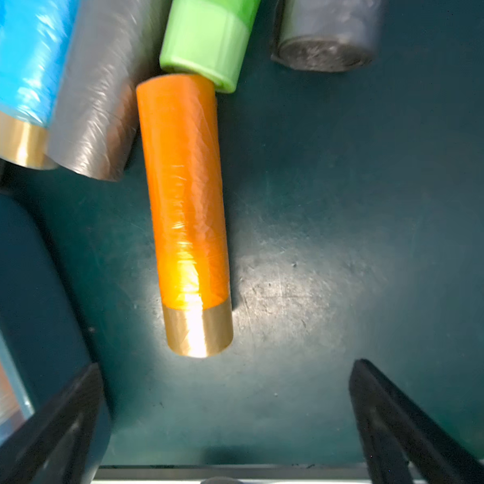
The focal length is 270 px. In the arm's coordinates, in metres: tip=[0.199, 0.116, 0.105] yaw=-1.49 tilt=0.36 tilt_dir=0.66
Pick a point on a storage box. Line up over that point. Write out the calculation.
Storage box: at (3, 235)
Going straight down, the gripper lands at: (249, 285)
Offset right in the image ≈ -0.154 m
Offset up in the image ≈ 0.035 m
Image right, in the arm's axes = (cos(yaw), sin(yaw)) = (cos(-1.49), sin(-1.49)) = (0.081, -0.997)
Image up, in the arm's axes = (-sin(yaw), cos(yaw)) = (0.997, 0.081)
Move = offset right × image right + offset up × image up = -0.154 × (0.081, -0.997) + 0.035 × (0.997, 0.081) = (0.022, 0.156) m
Target = tip + move = (0.199, 0.116) + (0.022, 0.156) = (0.221, 0.272) m
Length of the move = √(0.022² + 0.156²) = 0.158 m
Lined up before moving (within 0.02 m)? 0.158 ≥ 0.02, so no
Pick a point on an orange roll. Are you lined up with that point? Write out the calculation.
Orange roll: at (184, 201)
Going straight down, the gripper lands at: (249, 285)
Offset right in the image ≈ -0.035 m
Offset up in the image ≈ 0.056 m
Image right, in the arm's axes = (cos(yaw), sin(yaw)) = (cos(-1.49), sin(-1.49)) = (0.081, -0.997)
Image up, in the arm's axes = (-sin(yaw), cos(yaw)) = (0.997, 0.081)
Move = offset right × image right + offset up × image up = -0.035 × (0.081, -0.997) + 0.056 × (0.997, 0.081) = (0.053, 0.039) m
Target = tip + move = (0.199, 0.116) + (0.053, 0.039) = (0.252, 0.155) m
Length of the move = √(0.053² + 0.039²) = 0.066 m
Lined up (within 0.02 m)? 0.066 ≥ 0.02, so no
